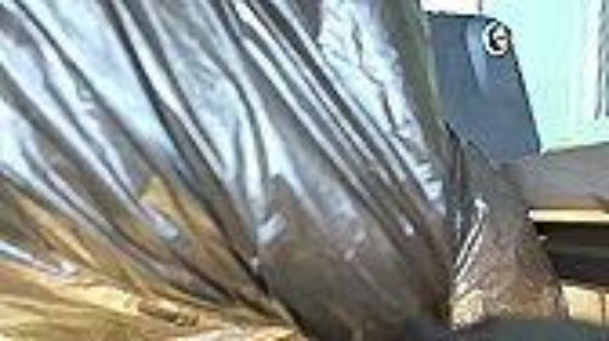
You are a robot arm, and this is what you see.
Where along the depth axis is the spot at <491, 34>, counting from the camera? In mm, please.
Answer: about 554 millimetres
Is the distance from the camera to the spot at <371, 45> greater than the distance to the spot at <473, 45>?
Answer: nope
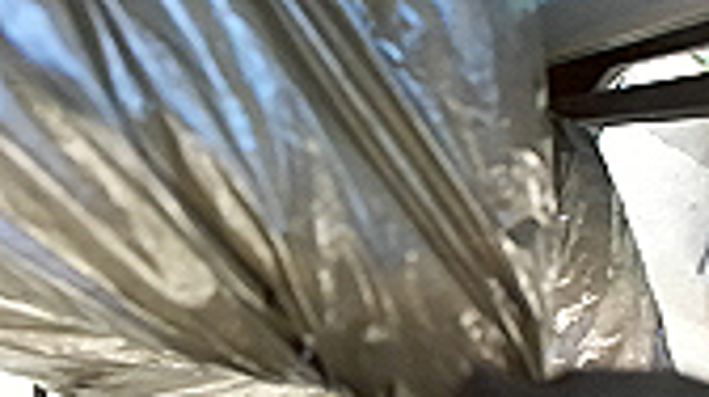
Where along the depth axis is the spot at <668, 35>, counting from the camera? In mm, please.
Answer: about 155 millimetres
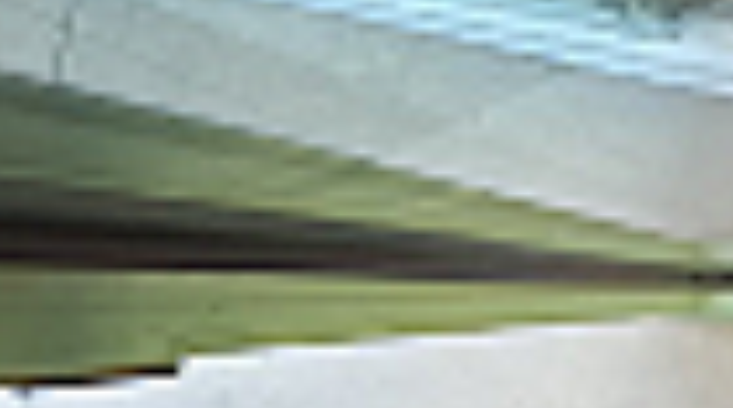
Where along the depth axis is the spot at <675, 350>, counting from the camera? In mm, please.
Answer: about 1082 millimetres
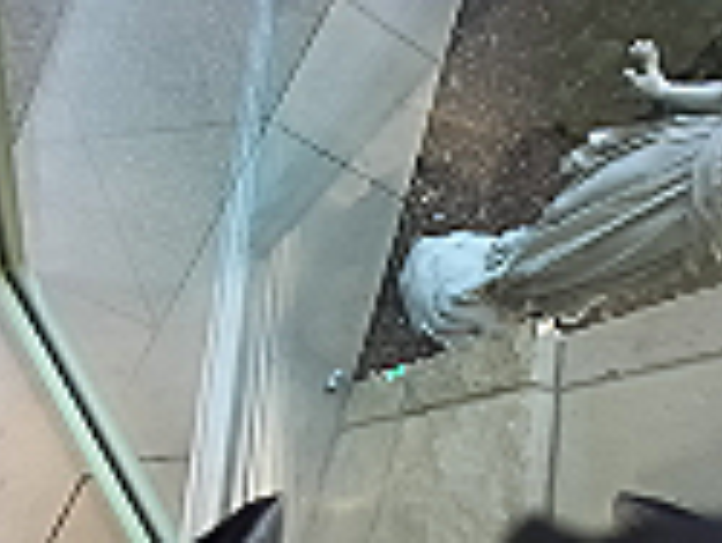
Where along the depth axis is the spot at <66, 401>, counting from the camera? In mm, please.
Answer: about 1206 millimetres
